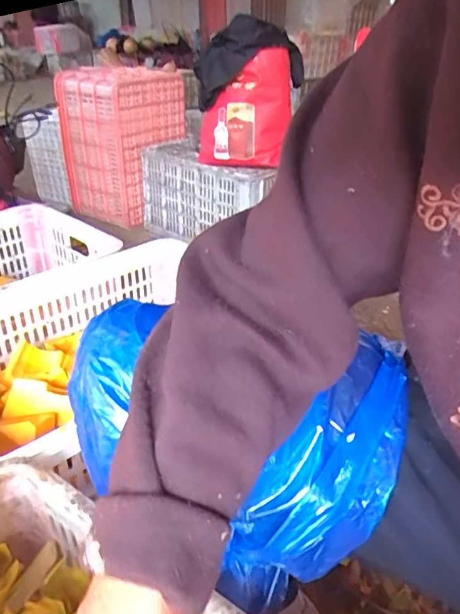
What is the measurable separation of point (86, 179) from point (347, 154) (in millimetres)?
1582

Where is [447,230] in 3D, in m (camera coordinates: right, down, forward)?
(0.097, -0.034, 0.221)

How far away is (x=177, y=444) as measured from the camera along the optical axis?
0.836ft

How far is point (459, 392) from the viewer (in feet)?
0.809

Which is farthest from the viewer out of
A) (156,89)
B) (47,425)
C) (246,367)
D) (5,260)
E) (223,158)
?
(156,89)

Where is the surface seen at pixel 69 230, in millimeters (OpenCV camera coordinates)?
(-342, -162, 1048)

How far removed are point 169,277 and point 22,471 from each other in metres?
0.554

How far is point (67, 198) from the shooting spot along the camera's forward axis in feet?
6.132

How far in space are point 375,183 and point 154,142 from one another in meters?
1.498

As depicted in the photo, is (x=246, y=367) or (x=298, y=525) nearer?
(x=246, y=367)

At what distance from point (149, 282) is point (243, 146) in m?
0.555

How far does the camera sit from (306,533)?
0.319 m

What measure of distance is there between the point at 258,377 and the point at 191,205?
4.213 feet

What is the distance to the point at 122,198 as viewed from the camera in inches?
65.30

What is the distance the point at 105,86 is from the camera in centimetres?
152.6

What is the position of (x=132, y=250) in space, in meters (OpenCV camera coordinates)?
(-0.178, -0.103, 0.907)

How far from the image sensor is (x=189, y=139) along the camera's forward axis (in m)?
1.727

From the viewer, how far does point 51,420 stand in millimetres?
611

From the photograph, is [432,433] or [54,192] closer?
[432,433]

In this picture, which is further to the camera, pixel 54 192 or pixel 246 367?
pixel 54 192

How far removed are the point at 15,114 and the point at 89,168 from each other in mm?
413

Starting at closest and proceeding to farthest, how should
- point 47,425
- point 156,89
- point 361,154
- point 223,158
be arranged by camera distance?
point 361,154
point 47,425
point 223,158
point 156,89

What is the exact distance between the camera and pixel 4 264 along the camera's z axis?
111.3 centimetres
